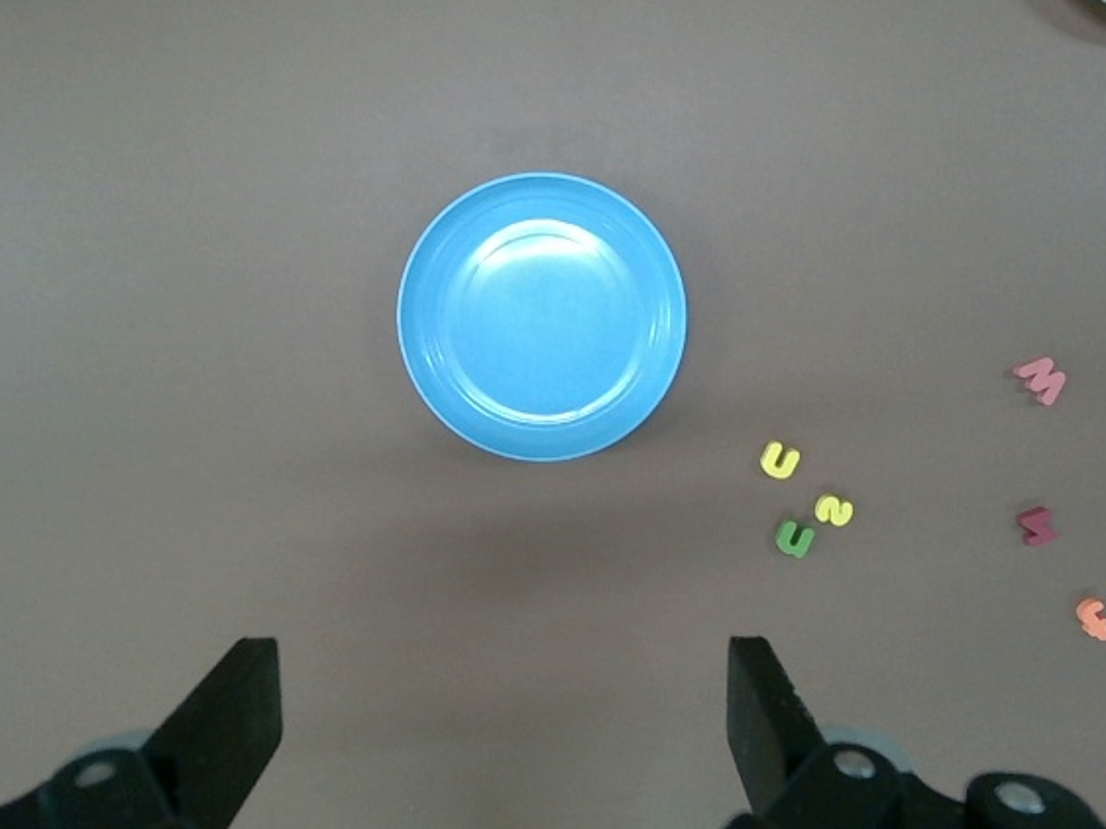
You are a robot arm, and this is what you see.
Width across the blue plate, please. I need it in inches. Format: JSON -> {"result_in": 7.7}
